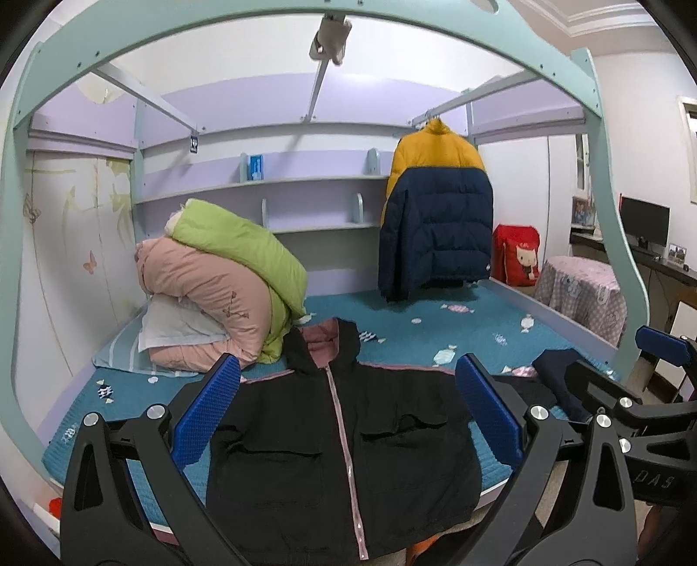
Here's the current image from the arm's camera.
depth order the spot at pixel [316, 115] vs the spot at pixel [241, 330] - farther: spot at pixel [316, 115]
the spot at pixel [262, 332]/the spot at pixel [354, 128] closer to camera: spot at pixel [262, 332]
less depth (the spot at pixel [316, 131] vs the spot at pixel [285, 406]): spot at pixel [285, 406]
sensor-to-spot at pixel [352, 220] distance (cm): 133
